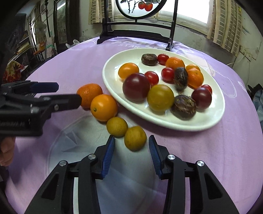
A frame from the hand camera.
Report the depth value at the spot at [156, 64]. About 23.9 cm.
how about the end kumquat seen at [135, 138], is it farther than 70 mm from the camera Yep.
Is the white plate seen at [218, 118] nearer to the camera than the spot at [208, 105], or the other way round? The white plate seen at [218, 118] is nearer.
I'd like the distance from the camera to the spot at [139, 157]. Close to 11.4 cm.
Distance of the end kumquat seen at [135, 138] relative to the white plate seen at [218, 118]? Around 12.5 cm, point to point.
